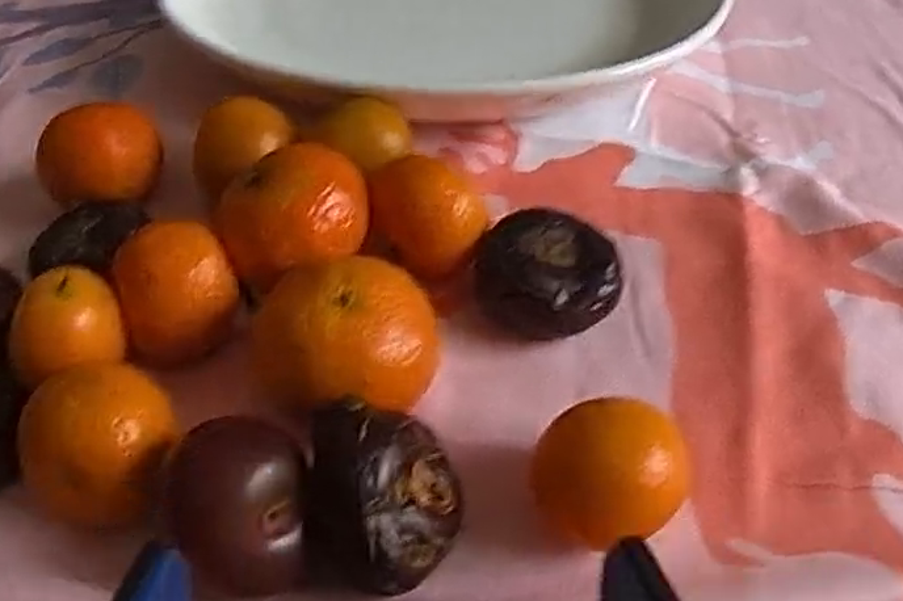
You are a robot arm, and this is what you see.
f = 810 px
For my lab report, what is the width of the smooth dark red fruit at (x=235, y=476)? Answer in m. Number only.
0.029

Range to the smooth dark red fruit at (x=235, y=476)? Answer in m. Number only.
0.164

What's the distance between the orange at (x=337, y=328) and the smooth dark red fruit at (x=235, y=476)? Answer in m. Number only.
0.044

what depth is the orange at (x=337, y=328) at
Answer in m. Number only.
0.187

